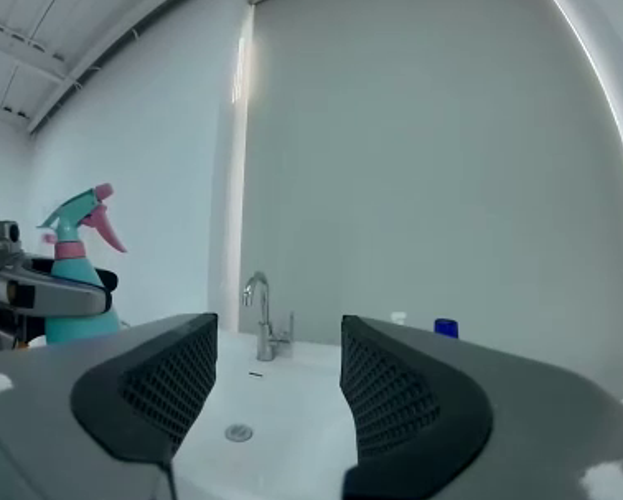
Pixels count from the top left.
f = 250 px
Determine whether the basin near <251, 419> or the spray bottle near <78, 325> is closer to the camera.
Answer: The spray bottle.
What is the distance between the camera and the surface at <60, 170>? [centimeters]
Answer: 158.9 cm.
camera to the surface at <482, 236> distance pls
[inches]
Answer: 28.2 in.
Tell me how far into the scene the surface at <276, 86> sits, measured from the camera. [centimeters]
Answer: 97.9 cm.
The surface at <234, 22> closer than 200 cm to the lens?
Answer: Yes.
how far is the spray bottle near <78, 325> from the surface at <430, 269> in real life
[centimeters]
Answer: 83.2 cm.
